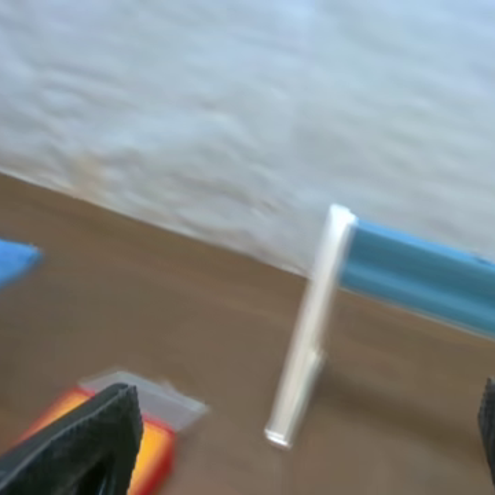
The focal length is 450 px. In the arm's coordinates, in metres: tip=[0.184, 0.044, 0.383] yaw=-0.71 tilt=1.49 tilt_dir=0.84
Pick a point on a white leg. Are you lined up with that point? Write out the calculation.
White leg: at (304, 352)
Where the gripper would land, going straight down: below the image
Gap right in the image ~ 0.039 m
Gap up in the image ~ 0.280 m
Image right, in the arm's axes = (cos(yaw), sin(yaw)) = (cos(-0.71), sin(-0.71)) = (0.758, -0.652)
Image up, in the arm's axes = (-sin(yaw), cos(yaw)) = (0.652, 0.758)
Move = gap right * image right + gap up * image up = 0.039 * (0.758, -0.652) + 0.280 * (0.652, 0.758) = (0.212, 0.187) m
Goal = tip + move = (0.184, 0.044) + (0.212, 0.187) = (0.396, 0.231) m
Length of the move = sqrt(0.212**2 + 0.187**2) = 0.283 m
Lined up (within 0.02 m)? 0.283 >= 0.02, so no
